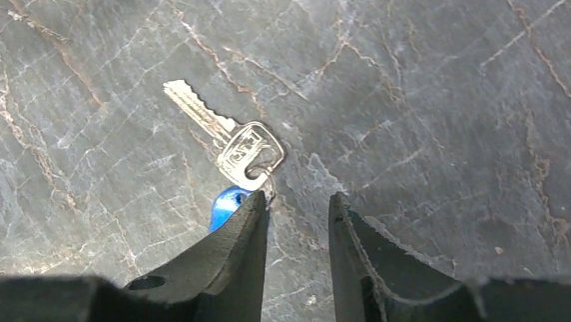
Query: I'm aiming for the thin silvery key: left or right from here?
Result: Left.
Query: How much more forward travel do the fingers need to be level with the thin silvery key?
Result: 0.026 m.
